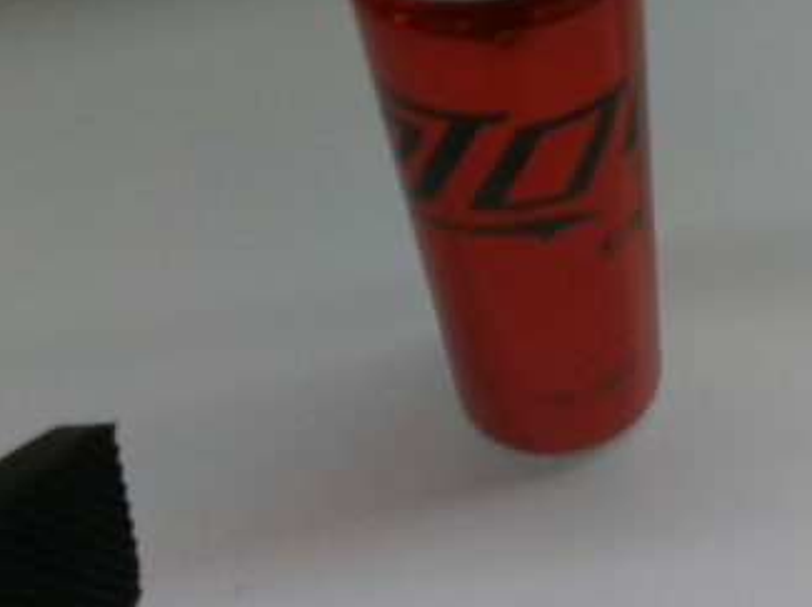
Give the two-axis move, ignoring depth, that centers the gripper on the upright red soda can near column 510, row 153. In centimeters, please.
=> left 1.3 centimeters, then up 1.4 centimeters
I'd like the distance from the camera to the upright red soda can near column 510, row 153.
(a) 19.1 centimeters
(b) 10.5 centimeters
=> (a)
